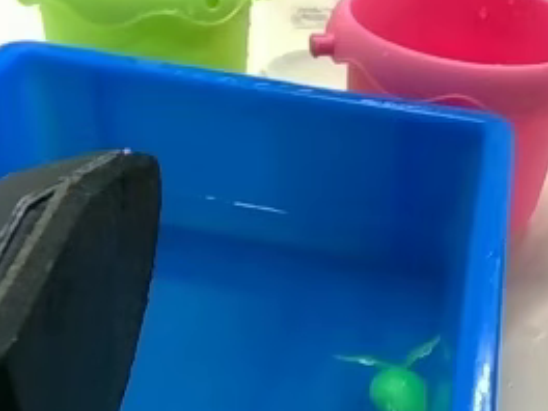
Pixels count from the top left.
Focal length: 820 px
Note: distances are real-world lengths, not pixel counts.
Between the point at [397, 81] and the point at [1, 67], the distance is 14.0 cm.
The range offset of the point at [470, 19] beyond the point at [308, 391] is 11.4 cm.
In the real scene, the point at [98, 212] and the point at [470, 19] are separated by 32.9 cm, point to point.
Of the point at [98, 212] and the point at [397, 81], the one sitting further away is the point at [397, 81].
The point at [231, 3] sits 35.6 cm from the camera.
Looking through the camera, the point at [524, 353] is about 29.8 cm away.
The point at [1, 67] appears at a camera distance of 29.8 cm.
